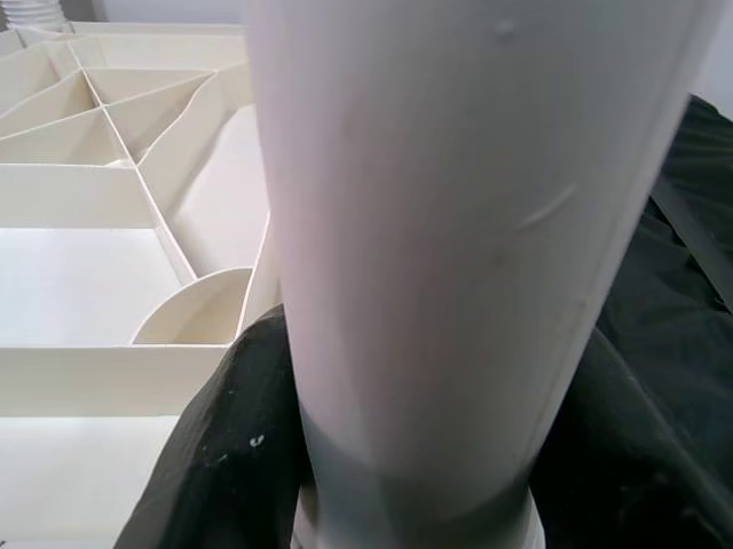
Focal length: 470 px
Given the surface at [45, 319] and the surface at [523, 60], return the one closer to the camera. surface at [523, 60]
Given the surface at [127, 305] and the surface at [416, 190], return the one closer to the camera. surface at [416, 190]
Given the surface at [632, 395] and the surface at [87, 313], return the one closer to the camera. surface at [632, 395]
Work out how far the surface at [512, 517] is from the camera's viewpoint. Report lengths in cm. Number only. 6.2
